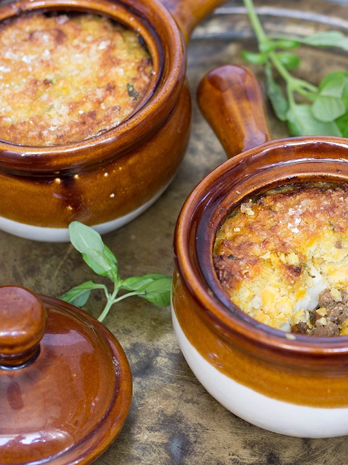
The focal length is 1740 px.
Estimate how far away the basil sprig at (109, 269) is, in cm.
76.4
